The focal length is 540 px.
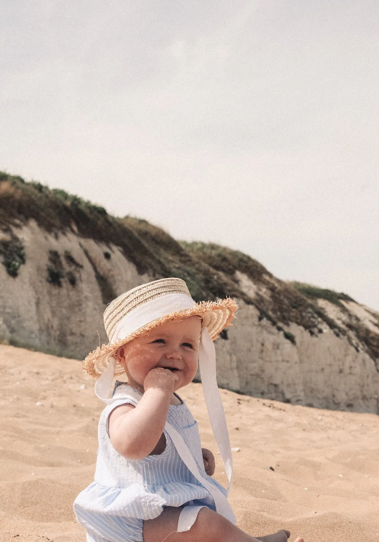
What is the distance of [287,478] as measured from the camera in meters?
4.81

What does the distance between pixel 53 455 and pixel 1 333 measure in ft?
29.1

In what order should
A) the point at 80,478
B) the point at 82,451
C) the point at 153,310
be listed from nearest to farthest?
the point at 153,310 → the point at 80,478 → the point at 82,451

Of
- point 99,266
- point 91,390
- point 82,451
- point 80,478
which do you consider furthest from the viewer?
point 99,266

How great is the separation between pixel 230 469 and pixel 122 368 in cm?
87

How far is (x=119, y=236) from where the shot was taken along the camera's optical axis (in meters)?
21.7

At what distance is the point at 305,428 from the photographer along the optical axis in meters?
8.53

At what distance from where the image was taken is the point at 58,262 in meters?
17.1

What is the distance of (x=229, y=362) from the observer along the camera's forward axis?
21.6 m

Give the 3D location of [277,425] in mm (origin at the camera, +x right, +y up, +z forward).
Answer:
(1340, -2358, 8254)

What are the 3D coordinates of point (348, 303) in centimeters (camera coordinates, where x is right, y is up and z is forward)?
(1007, -207, 3458)

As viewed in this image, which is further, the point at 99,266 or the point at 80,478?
the point at 99,266

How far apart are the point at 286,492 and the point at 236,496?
0.56 metres

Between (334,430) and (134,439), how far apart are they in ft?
23.2

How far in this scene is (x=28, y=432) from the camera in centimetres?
525

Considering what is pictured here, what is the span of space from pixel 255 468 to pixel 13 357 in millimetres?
6328

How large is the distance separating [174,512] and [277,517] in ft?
4.07

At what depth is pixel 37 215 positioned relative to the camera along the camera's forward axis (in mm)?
17555

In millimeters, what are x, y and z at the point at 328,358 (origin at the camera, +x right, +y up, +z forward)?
(6816, -4315, 26642)

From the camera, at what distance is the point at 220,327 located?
3.22 meters

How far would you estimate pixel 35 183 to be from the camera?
2004 centimetres

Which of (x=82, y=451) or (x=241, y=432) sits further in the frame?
(x=241, y=432)

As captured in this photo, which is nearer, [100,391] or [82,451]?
[100,391]
